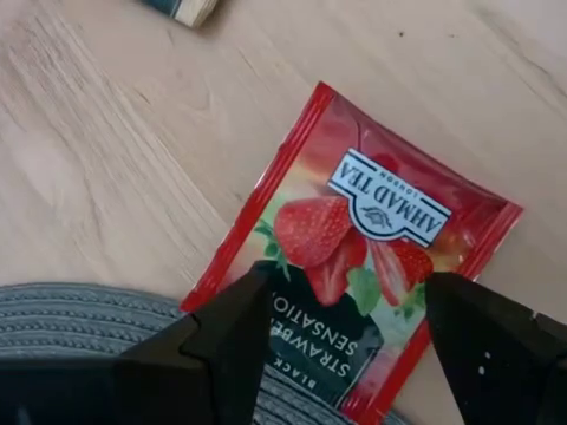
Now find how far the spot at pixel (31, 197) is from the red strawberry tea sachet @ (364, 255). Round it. 11 centimetres
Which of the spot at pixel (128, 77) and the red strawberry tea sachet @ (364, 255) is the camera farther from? The spot at pixel (128, 77)
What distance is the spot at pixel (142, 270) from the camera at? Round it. 12 centimetres
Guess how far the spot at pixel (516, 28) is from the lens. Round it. 9 centimetres
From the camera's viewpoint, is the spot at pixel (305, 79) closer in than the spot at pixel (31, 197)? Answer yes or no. Yes
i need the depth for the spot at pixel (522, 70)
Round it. 9 centimetres
